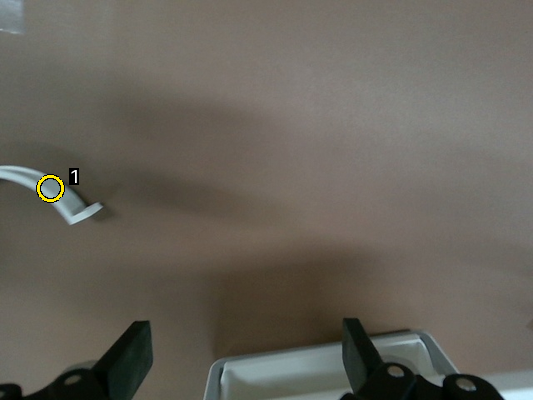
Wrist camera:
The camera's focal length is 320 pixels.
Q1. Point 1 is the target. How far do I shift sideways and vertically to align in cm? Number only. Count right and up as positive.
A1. -21, +6

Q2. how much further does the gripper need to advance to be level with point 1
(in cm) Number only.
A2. 17

